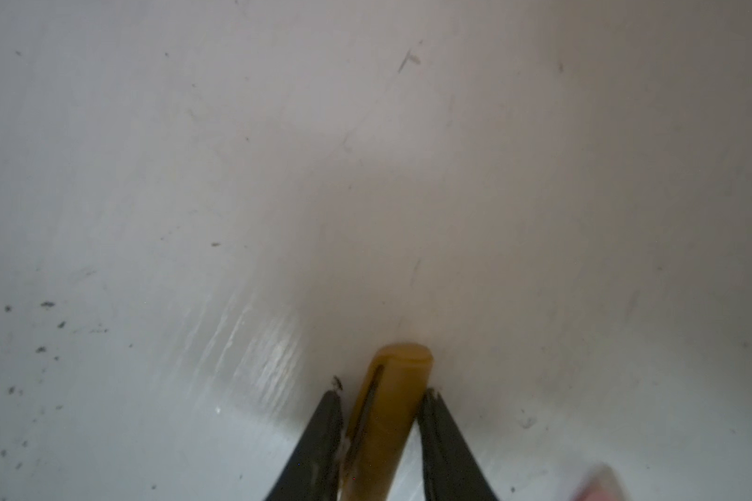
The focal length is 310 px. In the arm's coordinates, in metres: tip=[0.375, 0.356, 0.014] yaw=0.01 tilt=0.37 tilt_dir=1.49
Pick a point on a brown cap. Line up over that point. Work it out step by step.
Brown cap: pixel (400, 360)
Going straight down, the gripper lands at: (378, 409)
Offset right in the picture ≈ 0.006 m
Offset up in the picture ≈ 0.017 m
Picture right, in the arm's axes = (cos(yaw), sin(yaw)) = (cos(0.01), sin(0.01)) = (1.000, 0.010)
Picture up, in the arm's axes = (-sin(yaw), cos(yaw)) = (-0.010, 1.000)
Move = offset right × picture right + offset up × picture up = 0.006 × (1.000, 0.010) + 0.017 × (-0.010, 1.000) = (0.006, 0.017) m
New position = tip + move = (0.375, 0.356) + (0.006, 0.017) = (0.381, 0.373) m
Distance to move = √(0.006² + 0.017²) = 0.018 m
Lined up before moving (within 0.02 m)? 0.018 < 0.02, so yes
